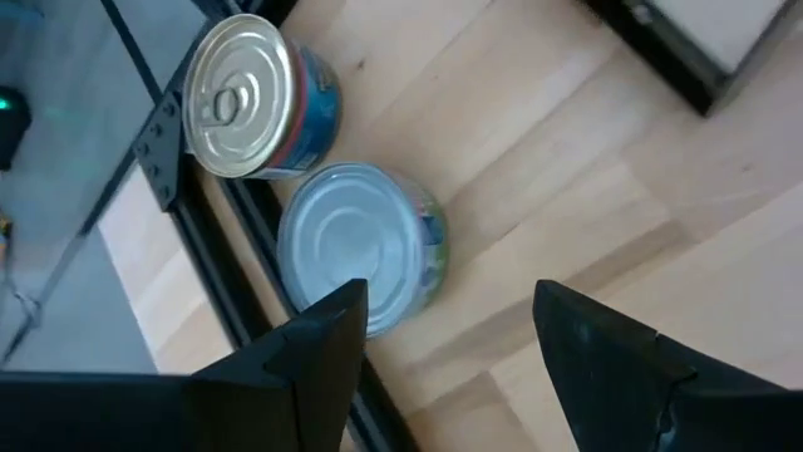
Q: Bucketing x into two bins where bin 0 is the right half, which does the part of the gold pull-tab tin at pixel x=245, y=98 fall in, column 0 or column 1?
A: Column 1.
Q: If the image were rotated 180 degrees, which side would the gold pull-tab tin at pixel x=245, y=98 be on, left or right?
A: Right.
